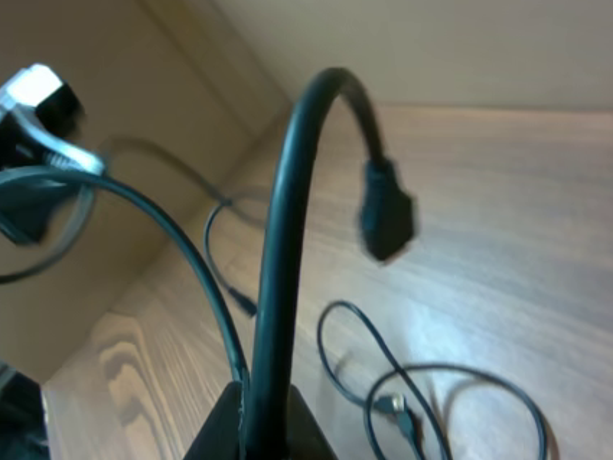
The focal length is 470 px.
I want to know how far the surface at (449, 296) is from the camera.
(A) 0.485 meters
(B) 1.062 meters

(A) 0.485 meters

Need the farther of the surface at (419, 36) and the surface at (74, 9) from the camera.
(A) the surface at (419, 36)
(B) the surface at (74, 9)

(B) the surface at (74, 9)

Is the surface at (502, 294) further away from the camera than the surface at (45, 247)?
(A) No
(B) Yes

(A) No

